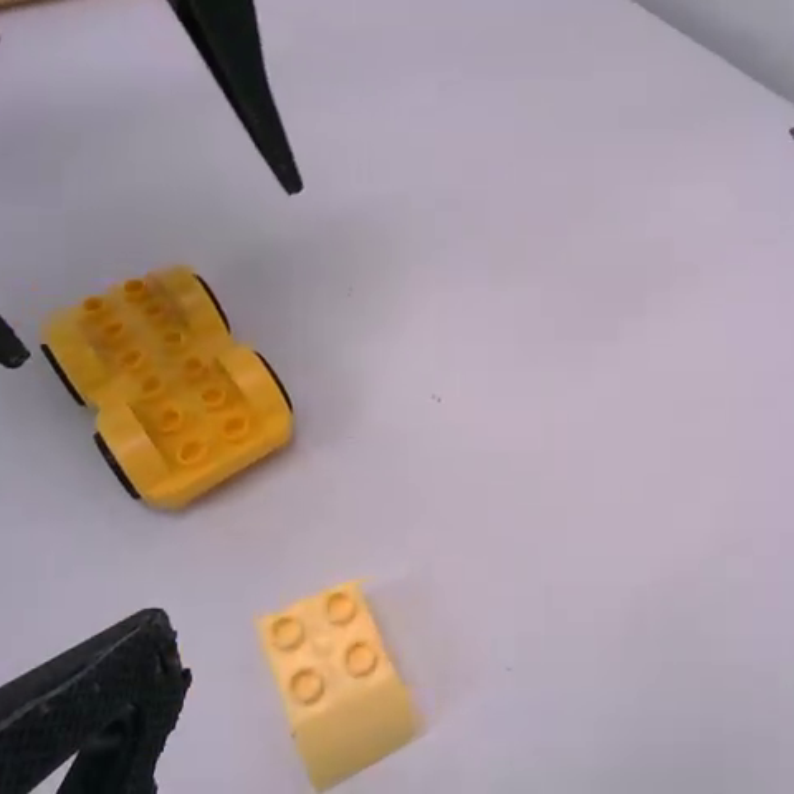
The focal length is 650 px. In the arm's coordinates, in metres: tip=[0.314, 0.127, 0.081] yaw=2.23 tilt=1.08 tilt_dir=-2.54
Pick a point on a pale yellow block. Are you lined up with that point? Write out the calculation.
Pale yellow block: pixel (349, 710)
Going straight down, the gripper lands at: (455, 757)
Gap right in the picture: about -0.030 m
Gap up in the picture: about 0.008 m
Picture right, in the arm's axes = (cos(yaw), sin(yaw)) = (cos(2.23), sin(2.23)) = (-0.612, 0.790)
Picture up, in the arm's axes = (-sin(yaw), cos(yaw)) = (-0.790, -0.612)
Move = gap right * picture right + gap up * picture up = -0.030 * (-0.612, 0.790) + 0.008 * (-0.790, -0.612) = (0.012, -0.029) m
New position = tip + move = (0.314, 0.127) + (0.012, -0.029) = (0.326, 0.098) m
Length of the move = sqrt(0.012^2 + (-0.029)^2) = 0.031 m
Lined up (within 0.02 m)? 0.031 >= 0.02, so no
